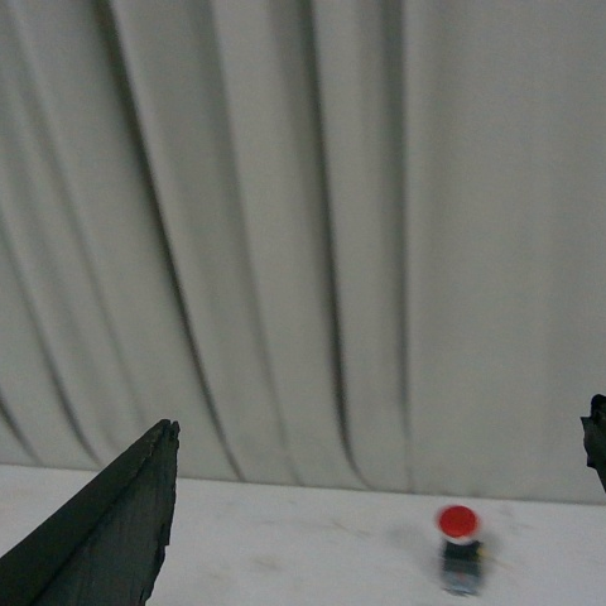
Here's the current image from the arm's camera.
* **Hand cam up/down from the gripper axis for the red-capped button at (460, 523):** down
* **side shift to align with the red-capped button at (460, 523):** 11.7 cm right
* **the red-capped button at (460, 523) depth along approach from the gripper tips:** 22.1 cm
